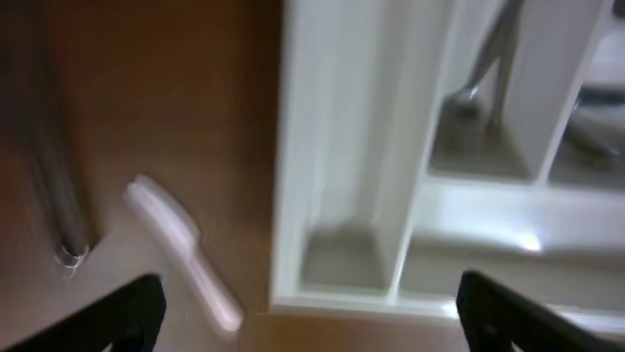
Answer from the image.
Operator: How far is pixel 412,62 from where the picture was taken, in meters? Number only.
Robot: 0.207
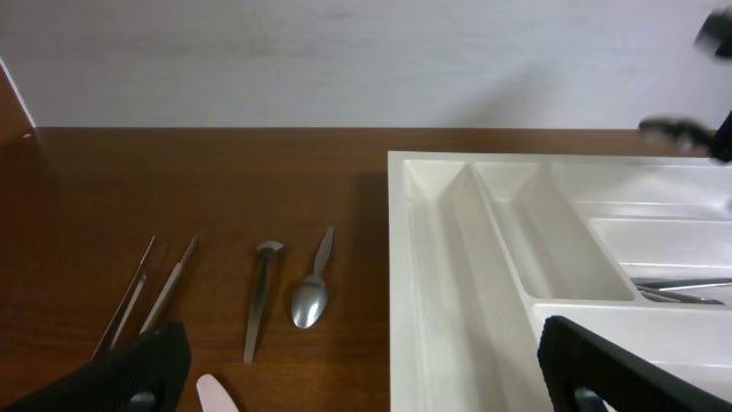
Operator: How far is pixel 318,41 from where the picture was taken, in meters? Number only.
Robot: 0.549
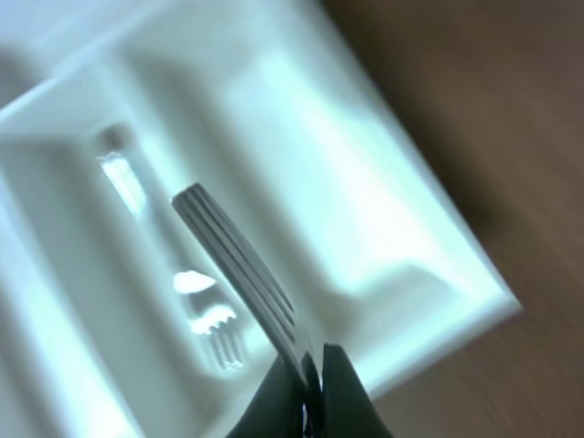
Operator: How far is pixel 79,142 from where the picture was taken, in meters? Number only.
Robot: 0.293
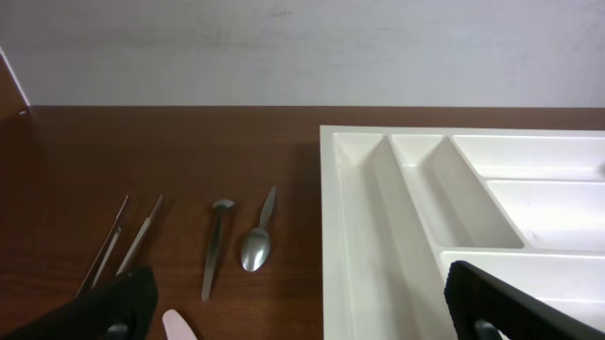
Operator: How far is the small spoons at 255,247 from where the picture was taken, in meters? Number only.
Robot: 0.302
